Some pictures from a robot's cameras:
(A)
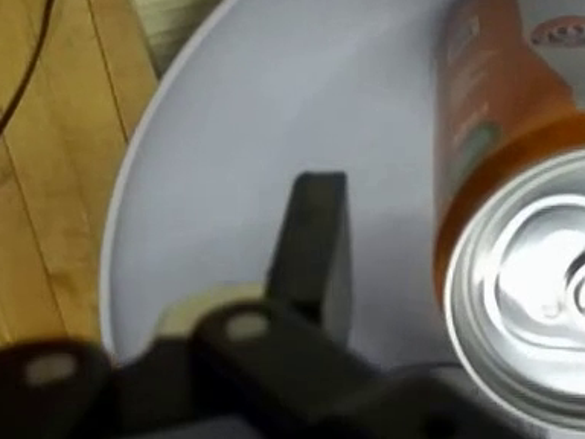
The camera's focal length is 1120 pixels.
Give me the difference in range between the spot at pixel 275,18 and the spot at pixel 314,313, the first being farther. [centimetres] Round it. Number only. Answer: 12
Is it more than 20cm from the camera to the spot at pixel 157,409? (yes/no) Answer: no
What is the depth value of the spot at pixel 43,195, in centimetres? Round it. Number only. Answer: 125
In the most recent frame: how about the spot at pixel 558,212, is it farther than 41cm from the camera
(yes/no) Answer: no
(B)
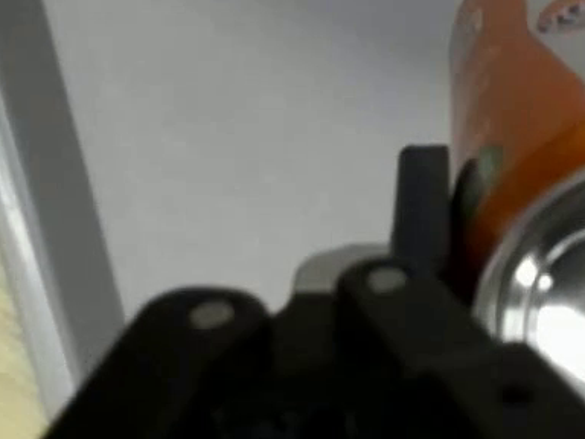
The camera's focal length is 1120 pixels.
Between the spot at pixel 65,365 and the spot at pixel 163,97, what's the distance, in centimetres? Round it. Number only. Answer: 7
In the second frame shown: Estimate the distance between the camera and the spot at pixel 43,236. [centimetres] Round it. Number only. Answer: 29
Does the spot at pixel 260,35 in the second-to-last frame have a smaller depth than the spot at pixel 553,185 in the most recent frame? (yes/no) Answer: no
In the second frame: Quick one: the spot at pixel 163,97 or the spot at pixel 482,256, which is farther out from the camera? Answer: spot at pixel 163,97
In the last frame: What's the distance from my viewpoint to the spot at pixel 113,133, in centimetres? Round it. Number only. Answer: 28
